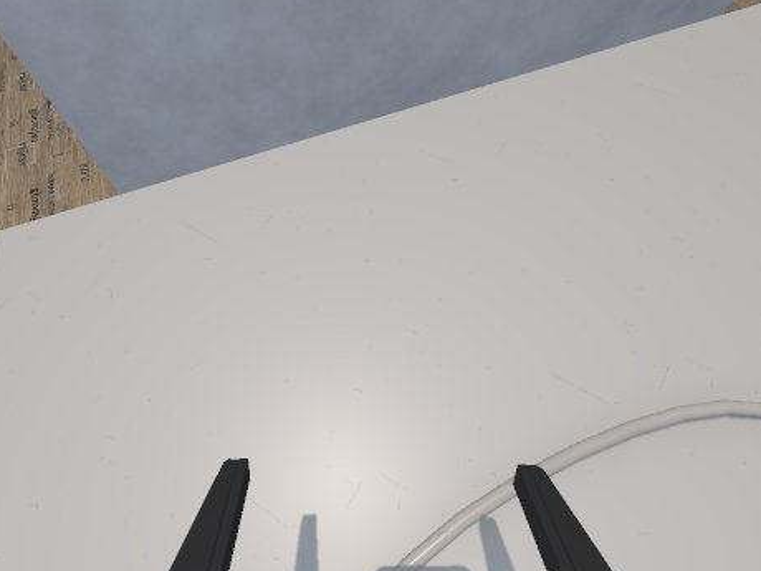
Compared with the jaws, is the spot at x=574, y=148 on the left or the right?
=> right
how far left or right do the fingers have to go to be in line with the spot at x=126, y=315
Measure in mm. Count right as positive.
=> -125
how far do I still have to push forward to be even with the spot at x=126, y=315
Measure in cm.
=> 13.0
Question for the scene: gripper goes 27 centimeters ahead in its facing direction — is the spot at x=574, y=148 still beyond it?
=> No
